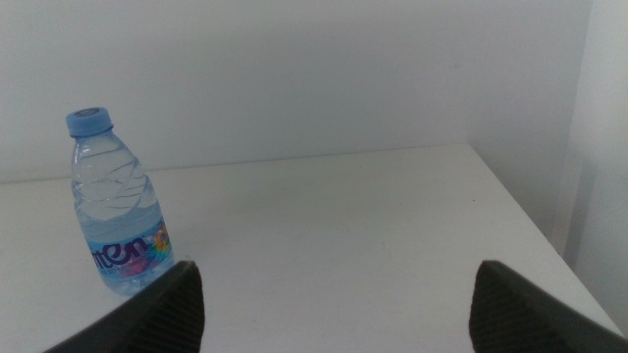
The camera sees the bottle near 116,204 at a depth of 36.4 cm.
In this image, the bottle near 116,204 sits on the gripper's left.
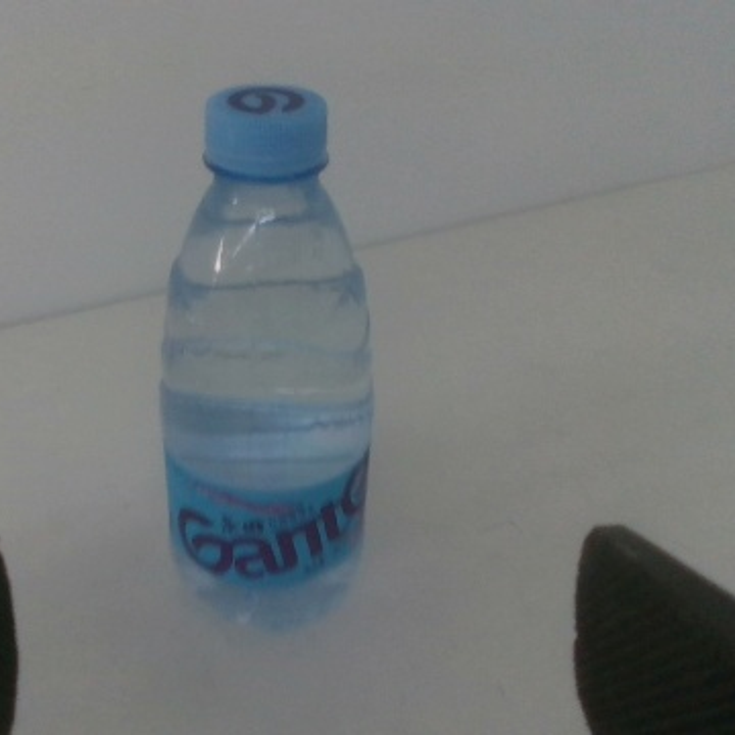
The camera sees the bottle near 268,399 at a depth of 25.5 cm.
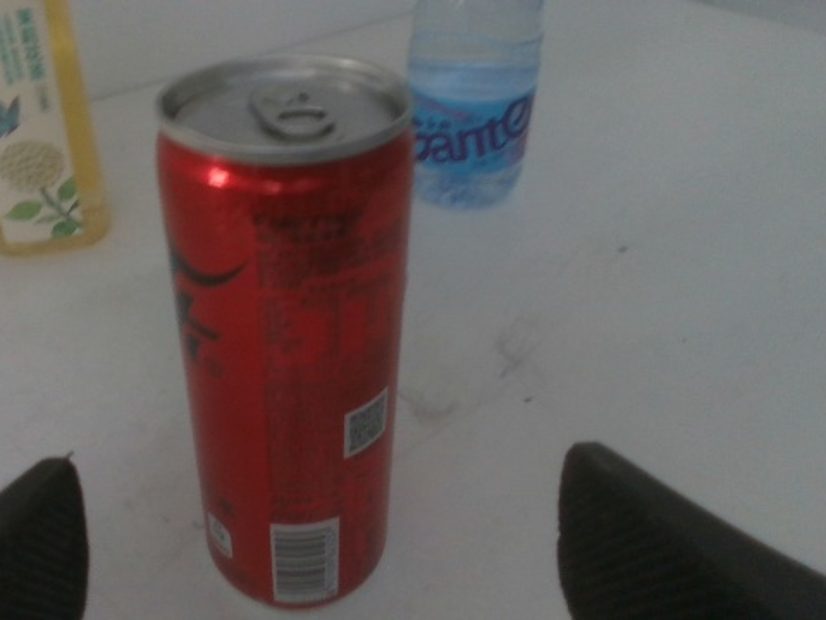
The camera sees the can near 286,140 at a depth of 15.4 cm.
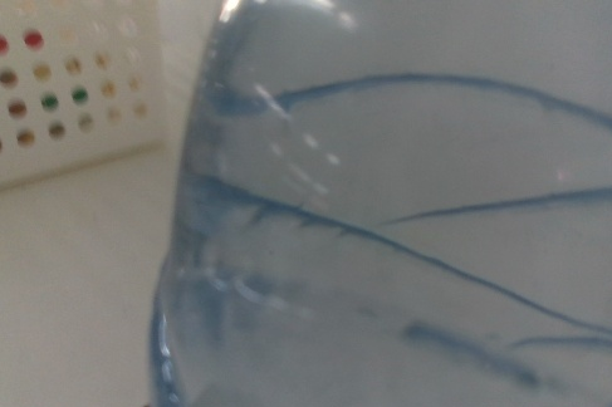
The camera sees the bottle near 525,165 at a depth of 31.5 cm.
